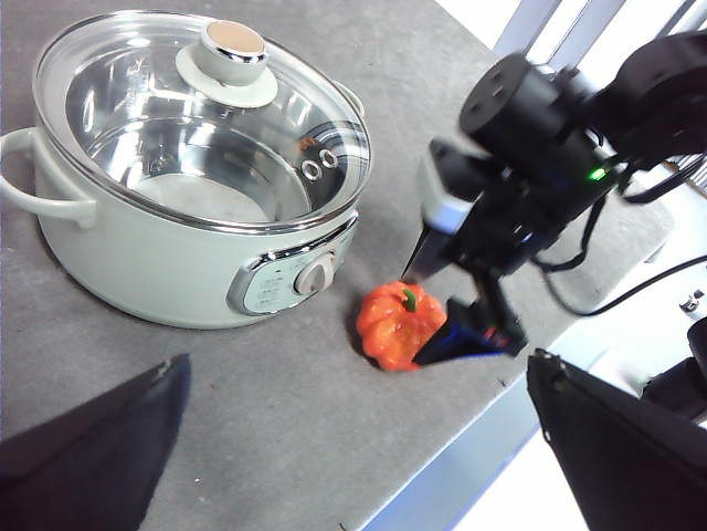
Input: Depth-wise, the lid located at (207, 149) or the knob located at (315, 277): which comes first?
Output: knob
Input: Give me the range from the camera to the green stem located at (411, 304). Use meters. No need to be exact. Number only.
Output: 0.44
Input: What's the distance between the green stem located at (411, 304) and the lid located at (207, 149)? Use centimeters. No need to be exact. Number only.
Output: 25
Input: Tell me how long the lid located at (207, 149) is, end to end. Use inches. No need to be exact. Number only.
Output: 10
